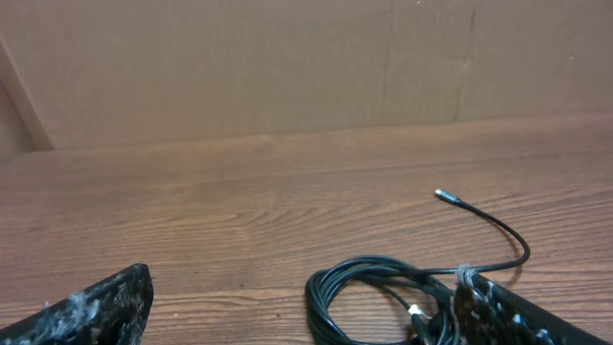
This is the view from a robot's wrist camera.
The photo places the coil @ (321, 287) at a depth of 0.279 m.
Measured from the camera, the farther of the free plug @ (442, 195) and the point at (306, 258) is the free plug @ (442, 195).
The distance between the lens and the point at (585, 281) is 0.280 m.
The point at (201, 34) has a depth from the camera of 0.520 m.
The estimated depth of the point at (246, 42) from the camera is 0.530 m.
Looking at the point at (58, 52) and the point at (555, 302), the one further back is the point at (58, 52).
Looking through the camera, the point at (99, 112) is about 0.581 m away.
